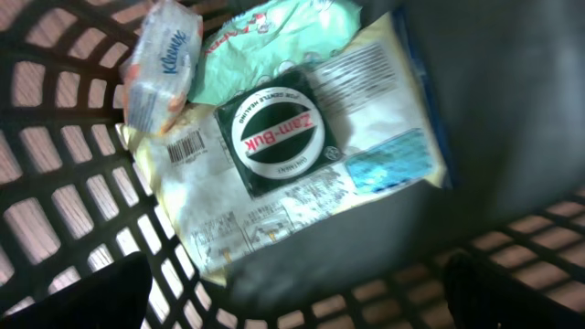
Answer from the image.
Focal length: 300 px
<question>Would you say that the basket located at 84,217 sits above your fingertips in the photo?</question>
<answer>Yes.</answer>
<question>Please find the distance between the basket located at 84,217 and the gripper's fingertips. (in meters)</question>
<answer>0.117 m.</answer>
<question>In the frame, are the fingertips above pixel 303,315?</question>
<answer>Yes.</answer>
